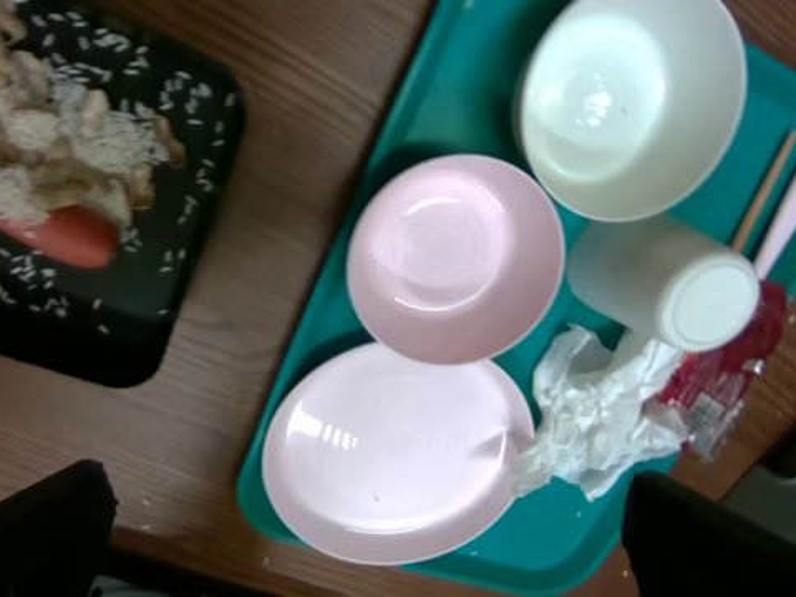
Do you need to move left to be aligned with the bowl near <455, 259>?
no

The gripper needs to line up with the carrot; what side-to-side move does that take? (in m)
left 0.15 meters

remaining TCP advance to the bowl near <455, 259>? (in m)
about 0.24 meters

How far ahead of your fingertips is the carrot, counting only the way the gripper faces? (in m)
about 0.20 meters

